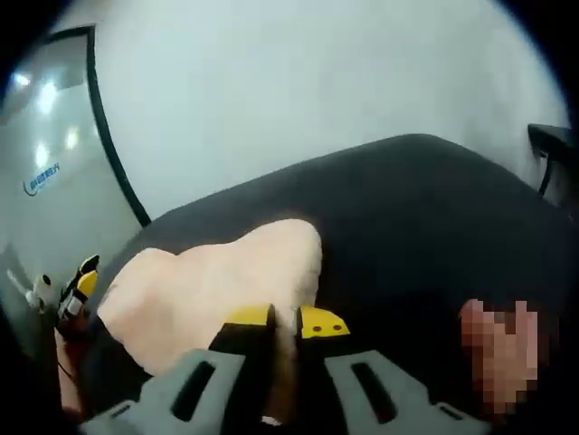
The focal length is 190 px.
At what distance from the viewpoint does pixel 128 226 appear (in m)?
0.751

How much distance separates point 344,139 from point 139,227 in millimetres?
1075

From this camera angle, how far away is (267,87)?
1.487 feet

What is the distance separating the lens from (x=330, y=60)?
379 mm

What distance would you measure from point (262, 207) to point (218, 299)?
0.231 meters

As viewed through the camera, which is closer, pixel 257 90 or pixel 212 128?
pixel 257 90

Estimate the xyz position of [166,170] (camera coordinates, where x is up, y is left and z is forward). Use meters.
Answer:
(0.194, 0.515, 0.667)

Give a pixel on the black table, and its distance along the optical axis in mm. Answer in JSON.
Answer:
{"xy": [425, 208], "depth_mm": 168}

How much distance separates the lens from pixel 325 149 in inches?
20.76

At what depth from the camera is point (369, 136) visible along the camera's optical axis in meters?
0.478

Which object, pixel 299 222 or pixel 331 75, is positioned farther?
pixel 331 75

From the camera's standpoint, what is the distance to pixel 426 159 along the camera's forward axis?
264mm

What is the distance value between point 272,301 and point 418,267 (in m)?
0.110

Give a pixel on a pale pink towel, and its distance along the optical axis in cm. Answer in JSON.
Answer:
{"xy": [217, 281], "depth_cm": 14.8}

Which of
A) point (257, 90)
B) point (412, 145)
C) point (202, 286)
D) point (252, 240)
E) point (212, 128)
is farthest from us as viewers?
point (212, 128)

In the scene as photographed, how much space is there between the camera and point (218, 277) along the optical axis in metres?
0.151

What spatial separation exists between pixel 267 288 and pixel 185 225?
1.377 feet

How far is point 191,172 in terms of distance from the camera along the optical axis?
0.652 metres

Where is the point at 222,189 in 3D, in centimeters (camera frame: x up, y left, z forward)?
(10.0, 24.3, 66.6)
